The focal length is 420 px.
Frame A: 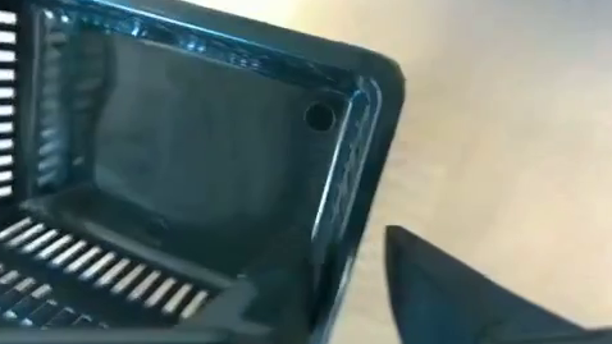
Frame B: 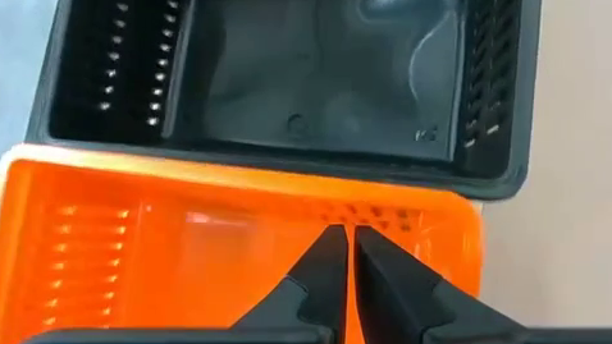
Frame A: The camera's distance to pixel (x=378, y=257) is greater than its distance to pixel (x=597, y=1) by 1.5 inches.
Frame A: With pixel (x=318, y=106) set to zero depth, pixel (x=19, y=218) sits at 0.9 inches.
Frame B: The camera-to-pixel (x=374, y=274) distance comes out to 3.2 inches.
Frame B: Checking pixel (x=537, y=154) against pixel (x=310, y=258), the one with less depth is pixel (x=310, y=258).
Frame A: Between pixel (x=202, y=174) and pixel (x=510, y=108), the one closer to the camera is pixel (x=510, y=108).
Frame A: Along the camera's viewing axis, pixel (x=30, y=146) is 6.4 inches out.
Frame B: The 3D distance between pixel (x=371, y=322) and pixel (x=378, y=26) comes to 7.0 inches.
